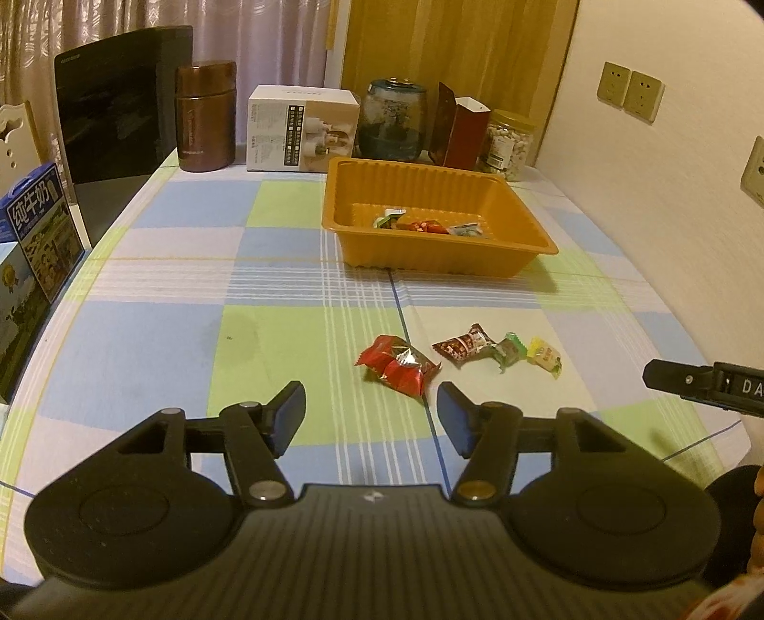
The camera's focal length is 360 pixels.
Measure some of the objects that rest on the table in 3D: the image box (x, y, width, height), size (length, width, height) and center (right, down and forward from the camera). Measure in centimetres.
- red candy wrapper: [355, 335, 85, 62]; [5.8, 3.3, 2.5]; [1.2, 4.7, 28.9] cm
- brown wrapped candy: [432, 323, 64, 40]; [4.7, 2.8, 2.0]; [7.5, 3.3, 32.1] cm

